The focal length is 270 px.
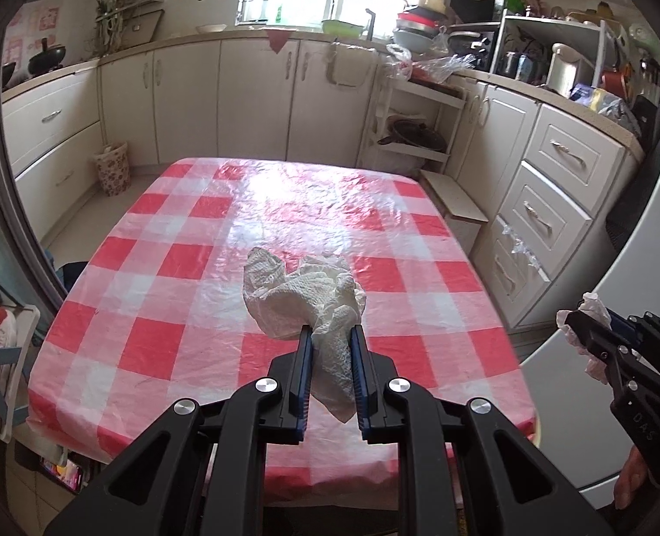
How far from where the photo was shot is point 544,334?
0.806 m

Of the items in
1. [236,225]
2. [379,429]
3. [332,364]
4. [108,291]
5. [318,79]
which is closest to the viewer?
[379,429]

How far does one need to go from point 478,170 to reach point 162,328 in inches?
44.30

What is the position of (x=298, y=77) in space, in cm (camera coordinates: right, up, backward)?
(-14.4, 87.8, -100.9)

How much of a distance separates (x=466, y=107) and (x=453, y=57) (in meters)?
0.253

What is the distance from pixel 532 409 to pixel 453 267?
209mm

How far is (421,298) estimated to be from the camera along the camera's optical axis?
0.929ft

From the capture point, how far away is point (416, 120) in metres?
1.123

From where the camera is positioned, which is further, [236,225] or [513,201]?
[513,201]

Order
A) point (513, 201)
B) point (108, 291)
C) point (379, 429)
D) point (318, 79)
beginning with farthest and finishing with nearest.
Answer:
point (318, 79), point (513, 201), point (108, 291), point (379, 429)

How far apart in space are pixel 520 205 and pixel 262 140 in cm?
117.5

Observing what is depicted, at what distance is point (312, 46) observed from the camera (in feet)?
2.964

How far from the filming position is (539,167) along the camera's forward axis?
596 millimetres

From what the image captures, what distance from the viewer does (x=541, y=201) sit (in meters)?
0.607

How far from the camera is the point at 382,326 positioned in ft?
0.817

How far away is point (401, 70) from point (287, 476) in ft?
4.146

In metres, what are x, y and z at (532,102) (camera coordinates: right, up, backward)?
(0.661, 0.537, -0.558)

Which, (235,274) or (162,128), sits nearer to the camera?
(235,274)

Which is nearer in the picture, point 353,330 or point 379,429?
point 379,429

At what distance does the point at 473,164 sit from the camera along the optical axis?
938 millimetres

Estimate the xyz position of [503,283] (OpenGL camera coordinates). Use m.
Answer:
(0.591, -0.054, -0.781)

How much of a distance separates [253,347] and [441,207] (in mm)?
886

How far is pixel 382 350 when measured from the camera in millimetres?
229
